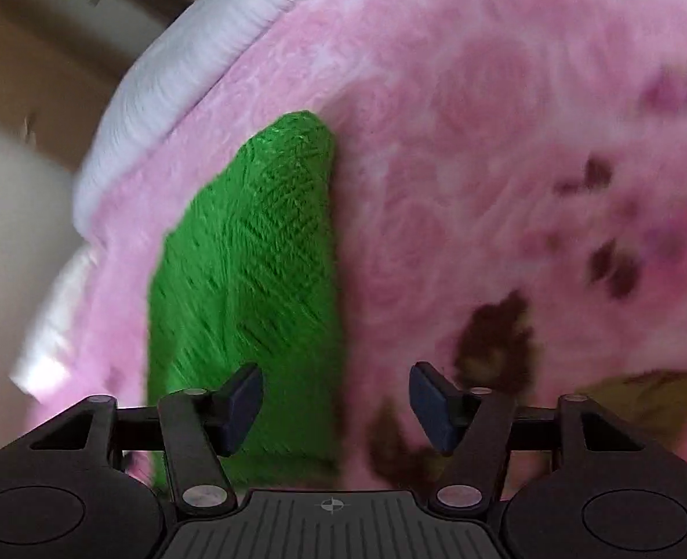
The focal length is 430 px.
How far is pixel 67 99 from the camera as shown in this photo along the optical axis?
1.74m

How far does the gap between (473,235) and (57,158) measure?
2051 millimetres

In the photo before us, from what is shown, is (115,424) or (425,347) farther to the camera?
(425,347)

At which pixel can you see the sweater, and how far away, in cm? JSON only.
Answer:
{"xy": [252, 272], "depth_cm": 26.2}

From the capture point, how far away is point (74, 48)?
72.73 inches

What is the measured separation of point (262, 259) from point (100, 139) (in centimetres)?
102.8

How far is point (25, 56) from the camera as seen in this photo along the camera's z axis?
1588 millimetres

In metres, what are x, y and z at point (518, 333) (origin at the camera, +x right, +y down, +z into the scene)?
(0.079, 0.025, 0.184)

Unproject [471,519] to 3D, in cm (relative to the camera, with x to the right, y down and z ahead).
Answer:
(1.9, 3.5, 5.4)

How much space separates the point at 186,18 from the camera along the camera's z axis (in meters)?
0.82

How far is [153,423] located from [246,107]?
23.24 inches

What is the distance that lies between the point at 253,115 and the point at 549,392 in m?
0.52

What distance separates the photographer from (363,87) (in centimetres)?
37.8

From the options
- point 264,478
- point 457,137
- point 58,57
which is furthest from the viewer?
point 58,57

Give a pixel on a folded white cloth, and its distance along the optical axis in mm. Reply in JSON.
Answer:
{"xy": [55, 324], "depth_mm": 719}

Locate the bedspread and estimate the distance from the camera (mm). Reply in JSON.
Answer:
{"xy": [536, 127], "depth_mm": 220}

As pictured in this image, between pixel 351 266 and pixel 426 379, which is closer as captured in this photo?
pixel 426 379

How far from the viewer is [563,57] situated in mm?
223

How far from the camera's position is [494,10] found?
29.0cm

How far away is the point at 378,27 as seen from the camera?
0.42 meters
